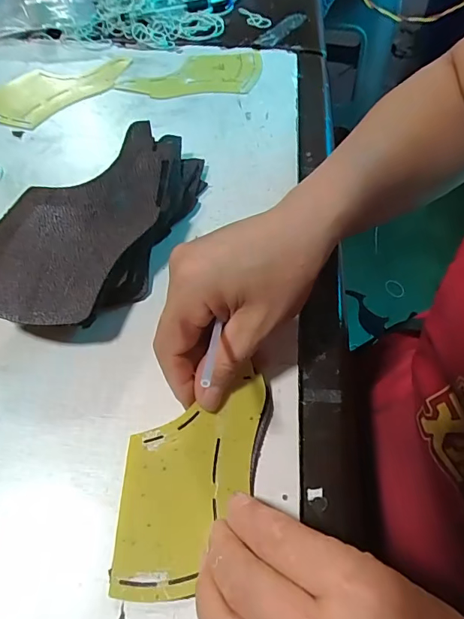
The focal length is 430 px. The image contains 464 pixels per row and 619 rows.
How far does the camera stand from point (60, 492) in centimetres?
23.6

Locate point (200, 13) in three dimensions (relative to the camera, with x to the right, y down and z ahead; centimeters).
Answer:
(-3.7, -34.8, 49.8)

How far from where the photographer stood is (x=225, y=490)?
232 millimetres

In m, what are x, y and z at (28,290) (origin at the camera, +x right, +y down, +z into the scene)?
(-0.126, -0.012, 0.261)

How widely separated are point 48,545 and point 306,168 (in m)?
0.33

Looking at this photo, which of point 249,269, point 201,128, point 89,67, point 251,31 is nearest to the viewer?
point 249,269

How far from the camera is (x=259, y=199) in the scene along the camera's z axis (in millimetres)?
350

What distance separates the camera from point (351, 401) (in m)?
0.34

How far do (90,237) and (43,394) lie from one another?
0.342 feet

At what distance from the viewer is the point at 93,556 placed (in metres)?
0.22

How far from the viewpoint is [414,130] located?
11.83 inches

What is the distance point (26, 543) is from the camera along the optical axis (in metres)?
0.22

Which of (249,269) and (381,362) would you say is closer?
(249,269)

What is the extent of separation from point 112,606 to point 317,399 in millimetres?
157

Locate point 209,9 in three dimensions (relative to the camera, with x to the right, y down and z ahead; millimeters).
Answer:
(-28, -362, 511)

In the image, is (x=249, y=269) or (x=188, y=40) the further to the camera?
(x=188, y=40)

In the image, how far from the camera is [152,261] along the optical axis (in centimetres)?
31.2

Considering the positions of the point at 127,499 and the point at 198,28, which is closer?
the point at 127,499

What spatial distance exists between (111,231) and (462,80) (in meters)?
0.27

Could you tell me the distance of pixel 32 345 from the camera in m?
0.28

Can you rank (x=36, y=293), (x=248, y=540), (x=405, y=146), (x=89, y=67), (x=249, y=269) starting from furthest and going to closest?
(x=89, y=67), (x=405, y=146), (x=36, y=293), (x=249, y=269), (x=248, y=540)

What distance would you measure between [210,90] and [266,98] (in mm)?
59

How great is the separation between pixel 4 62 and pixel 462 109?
1.474 ft
